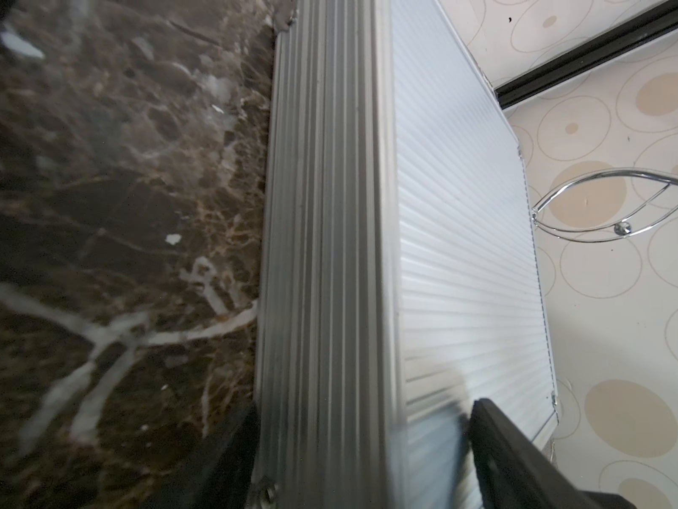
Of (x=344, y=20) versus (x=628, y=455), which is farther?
(x=628, y=455)

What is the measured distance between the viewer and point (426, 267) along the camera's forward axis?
0.088m

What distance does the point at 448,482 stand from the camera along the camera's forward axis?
0.078 metres

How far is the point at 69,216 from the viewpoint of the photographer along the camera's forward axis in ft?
0.271

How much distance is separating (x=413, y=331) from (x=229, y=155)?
0.308 ft

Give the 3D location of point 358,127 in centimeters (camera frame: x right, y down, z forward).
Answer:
(0.6, -3.6, 8.5)

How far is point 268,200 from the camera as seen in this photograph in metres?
0.122

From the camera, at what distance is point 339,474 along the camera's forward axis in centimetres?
6.9

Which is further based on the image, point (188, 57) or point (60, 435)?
point (188, 57)

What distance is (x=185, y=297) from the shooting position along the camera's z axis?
99mm

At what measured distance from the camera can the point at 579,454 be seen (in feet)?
1.450

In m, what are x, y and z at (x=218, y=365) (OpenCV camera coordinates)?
(-0.041, 0.036, 0.102)

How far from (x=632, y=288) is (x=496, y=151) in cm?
43.9

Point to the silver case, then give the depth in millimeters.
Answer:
[455, 221], 111 millimeters

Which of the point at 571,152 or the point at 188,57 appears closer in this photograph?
the point at 188,57

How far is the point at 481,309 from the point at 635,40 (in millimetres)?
585

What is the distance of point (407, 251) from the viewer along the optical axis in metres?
0.081

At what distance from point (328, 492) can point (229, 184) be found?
101 mm
